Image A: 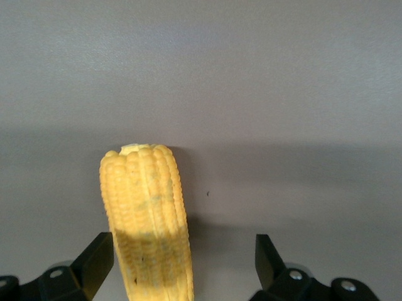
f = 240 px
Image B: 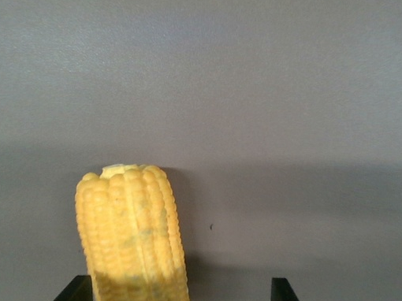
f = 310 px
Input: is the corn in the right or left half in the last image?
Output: left
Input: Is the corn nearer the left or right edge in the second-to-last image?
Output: left
